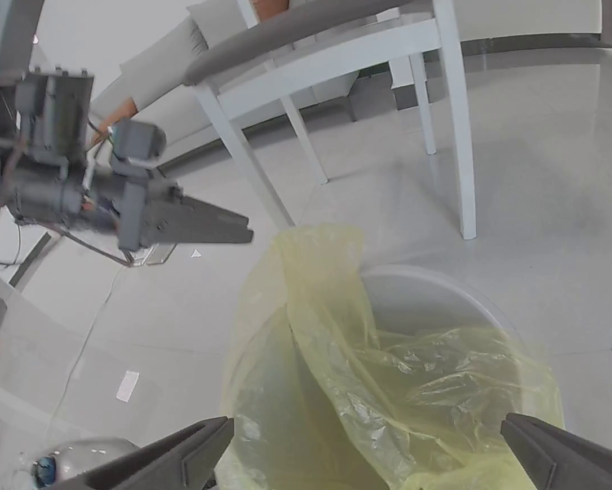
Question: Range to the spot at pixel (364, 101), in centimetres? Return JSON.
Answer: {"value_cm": 134.5}

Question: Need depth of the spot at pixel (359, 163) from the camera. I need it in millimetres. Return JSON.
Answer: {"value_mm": 907}

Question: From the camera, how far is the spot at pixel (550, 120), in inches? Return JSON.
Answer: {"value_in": 26.8}

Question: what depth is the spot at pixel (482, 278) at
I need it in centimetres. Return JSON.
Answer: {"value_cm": 44.4}

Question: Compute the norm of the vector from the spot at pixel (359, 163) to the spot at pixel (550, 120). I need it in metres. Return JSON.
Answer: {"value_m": 0.634}

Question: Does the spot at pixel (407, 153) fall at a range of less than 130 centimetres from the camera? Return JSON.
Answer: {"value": true}

